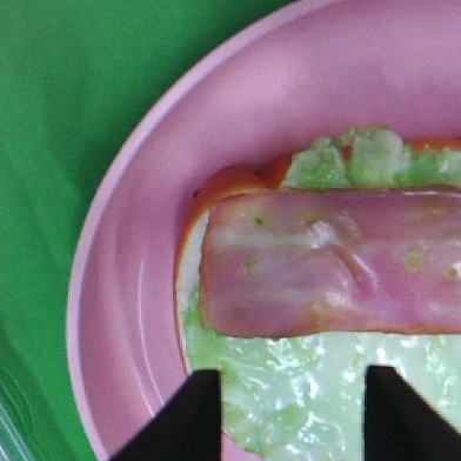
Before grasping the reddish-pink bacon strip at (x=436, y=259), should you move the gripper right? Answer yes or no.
Yes.
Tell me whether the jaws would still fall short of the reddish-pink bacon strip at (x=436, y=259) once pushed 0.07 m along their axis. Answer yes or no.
No.
